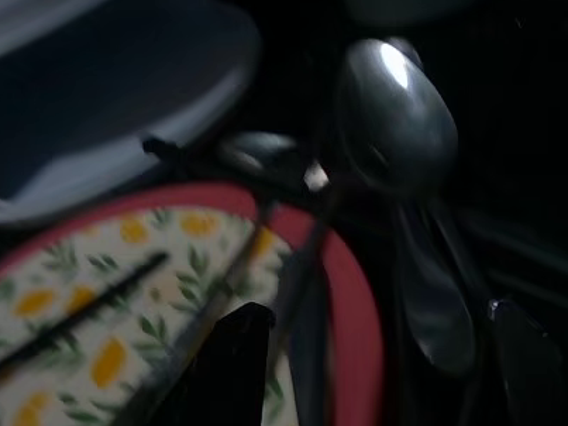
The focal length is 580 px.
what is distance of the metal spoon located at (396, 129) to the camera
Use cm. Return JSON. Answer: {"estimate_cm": 20.8}
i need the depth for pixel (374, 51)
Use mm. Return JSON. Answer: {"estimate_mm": 216}
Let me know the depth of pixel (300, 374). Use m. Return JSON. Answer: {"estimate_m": 0.172}
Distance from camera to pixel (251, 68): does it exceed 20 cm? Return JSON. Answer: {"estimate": true}
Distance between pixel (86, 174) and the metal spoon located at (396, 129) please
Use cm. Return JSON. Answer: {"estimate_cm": 17.4}
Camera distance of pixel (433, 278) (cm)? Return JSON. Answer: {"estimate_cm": 17.8}
